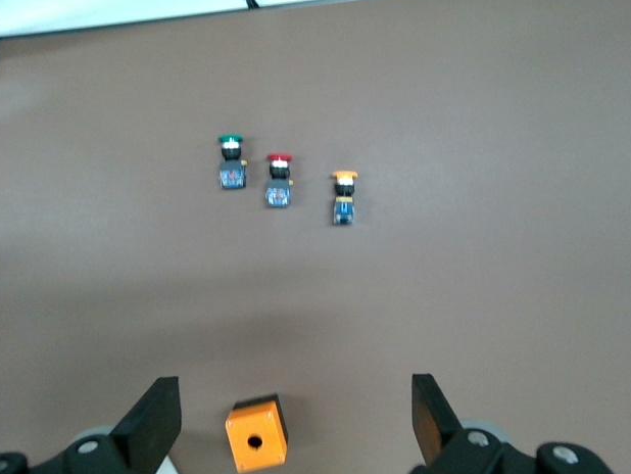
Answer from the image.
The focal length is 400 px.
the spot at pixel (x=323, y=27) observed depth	597 millimeters.
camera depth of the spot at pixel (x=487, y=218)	602 millimeters.
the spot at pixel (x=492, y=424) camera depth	617 millimeters.
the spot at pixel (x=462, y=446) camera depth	100 millimeters.
